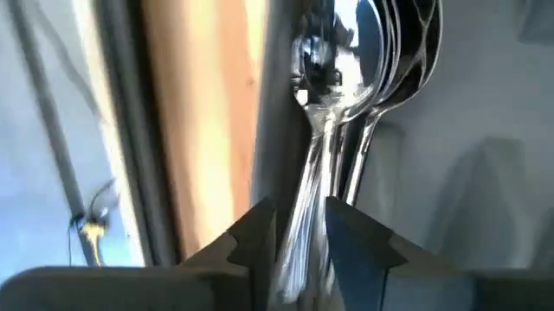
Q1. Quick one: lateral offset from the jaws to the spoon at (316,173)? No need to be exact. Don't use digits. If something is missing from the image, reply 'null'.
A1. right eight millimetres

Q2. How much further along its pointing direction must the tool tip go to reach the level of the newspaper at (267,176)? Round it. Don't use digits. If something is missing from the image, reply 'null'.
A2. null

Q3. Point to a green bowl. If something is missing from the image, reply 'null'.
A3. null

